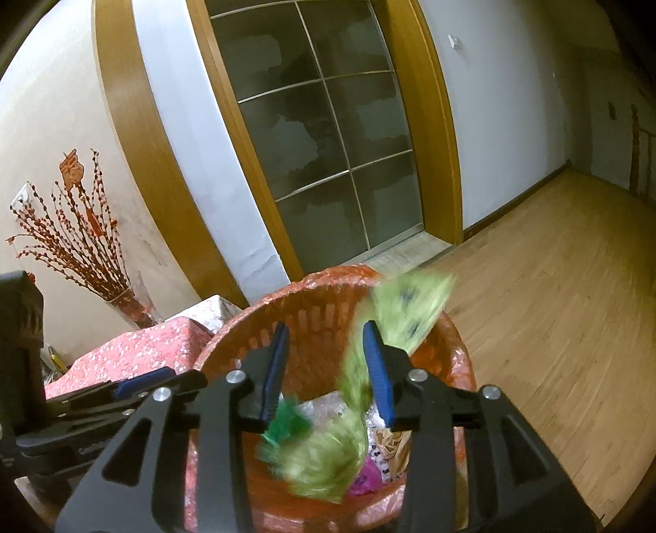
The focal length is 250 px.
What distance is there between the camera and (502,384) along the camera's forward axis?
0.677 meters

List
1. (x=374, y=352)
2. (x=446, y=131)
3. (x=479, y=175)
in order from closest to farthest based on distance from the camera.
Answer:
(x=374, y=352) < (x=446, y=131) < (x=479, y=175)

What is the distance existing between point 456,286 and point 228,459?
4.236 feet

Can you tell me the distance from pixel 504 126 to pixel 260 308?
1855 mm

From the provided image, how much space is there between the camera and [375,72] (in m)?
1.030

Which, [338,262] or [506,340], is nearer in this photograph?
[506,340]

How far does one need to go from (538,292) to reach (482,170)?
31.69 inches

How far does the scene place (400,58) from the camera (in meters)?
0.955

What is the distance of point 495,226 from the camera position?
1.444 metres

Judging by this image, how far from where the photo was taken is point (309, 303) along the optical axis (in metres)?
0.319

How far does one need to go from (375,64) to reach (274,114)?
63.6 cm

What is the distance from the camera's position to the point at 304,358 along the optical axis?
35.8 cm

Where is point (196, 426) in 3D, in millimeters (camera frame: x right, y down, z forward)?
(-43, 53, 64)

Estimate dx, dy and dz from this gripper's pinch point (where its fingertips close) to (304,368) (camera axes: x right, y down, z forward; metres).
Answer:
(-0.035, 0.118, 0.234)

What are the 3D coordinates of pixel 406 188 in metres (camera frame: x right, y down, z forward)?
(0.481, -0.481, 1.423)

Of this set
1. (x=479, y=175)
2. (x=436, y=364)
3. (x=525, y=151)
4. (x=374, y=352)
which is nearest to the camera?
(x=374, y=352)

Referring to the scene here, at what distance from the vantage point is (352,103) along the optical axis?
1076 mm

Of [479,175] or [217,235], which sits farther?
[479,175]

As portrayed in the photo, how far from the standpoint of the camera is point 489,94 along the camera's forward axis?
103.3 centimetres

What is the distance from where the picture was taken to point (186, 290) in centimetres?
86.1

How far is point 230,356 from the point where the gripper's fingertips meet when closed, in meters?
0.205

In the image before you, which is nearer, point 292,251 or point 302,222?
point 292,251

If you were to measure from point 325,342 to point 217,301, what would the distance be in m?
0.541

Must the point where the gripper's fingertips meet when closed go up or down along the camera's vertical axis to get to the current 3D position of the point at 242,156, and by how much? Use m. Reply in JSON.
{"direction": "up", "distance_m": 0.403}

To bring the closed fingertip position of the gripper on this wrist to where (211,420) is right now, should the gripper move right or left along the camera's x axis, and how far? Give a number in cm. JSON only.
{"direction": "left", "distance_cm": 3.4}

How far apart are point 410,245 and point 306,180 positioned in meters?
0.774

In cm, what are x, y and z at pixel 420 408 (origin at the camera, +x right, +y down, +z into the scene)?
(2.9, 4.3, 6.5)
